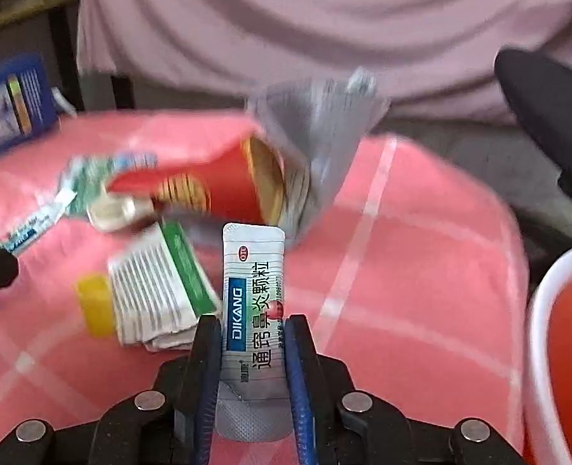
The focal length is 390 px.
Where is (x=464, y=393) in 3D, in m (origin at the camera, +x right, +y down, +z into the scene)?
(0.080, 0.070, 0.149)

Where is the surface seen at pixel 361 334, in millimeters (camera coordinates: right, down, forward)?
(35, 46, 171)

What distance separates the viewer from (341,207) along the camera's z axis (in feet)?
0.841

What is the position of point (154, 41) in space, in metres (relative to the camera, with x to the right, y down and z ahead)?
(-0.376, -0.564, 1.006)

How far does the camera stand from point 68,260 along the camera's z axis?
0.649ft

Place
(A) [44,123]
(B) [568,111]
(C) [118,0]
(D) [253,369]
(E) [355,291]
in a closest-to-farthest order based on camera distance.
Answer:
(D) [253,369] < (E) [355,291] < (A) [44,123] < (B) [568,111] < (C) [118,0]

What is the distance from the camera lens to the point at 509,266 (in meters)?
0.227

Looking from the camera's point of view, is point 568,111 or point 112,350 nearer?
point 112,350

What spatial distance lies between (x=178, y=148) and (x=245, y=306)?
220 millimetres

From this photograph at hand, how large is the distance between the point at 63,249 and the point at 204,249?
8.7 centimetres

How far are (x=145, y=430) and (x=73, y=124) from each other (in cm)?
36.4

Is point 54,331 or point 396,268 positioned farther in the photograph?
point 396,268

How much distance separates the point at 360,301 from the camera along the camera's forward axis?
0.618 feet

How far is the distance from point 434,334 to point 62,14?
1.575m

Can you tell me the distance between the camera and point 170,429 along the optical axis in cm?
7.1

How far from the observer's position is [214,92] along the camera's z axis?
1.166m

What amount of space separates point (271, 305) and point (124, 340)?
0.253 feet

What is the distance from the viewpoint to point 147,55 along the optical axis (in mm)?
1039

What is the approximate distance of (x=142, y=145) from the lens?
0.310m

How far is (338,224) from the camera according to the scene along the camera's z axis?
241 millimetres

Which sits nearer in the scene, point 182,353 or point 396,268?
point 182,353

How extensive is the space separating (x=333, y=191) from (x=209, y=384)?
140mm

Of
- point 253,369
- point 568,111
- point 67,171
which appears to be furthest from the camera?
point 568,111
